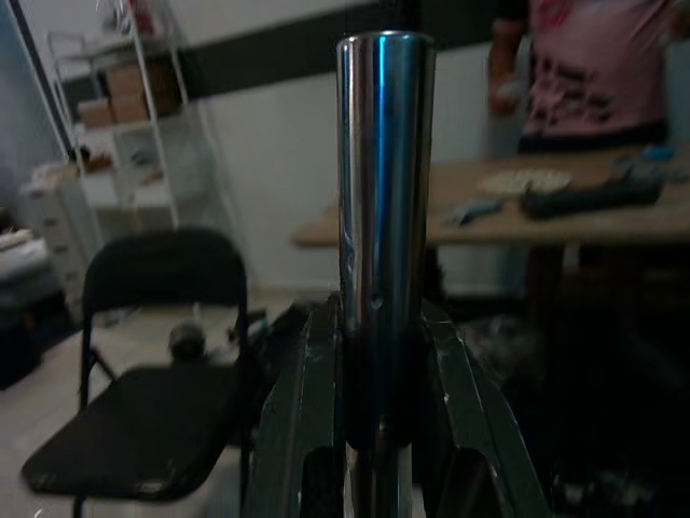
- the table @ (516,210) distance from point (400,36): 71.5 centimeters
- the person @ (594,65) → point (662,63) length: 15.0 centimeters
- farthest of the person @ (594,65) and point (460,391): the person @ (594,65)
- distance between point (541,33) and the dustpan handle @ (384,173): 118.4 centimeters
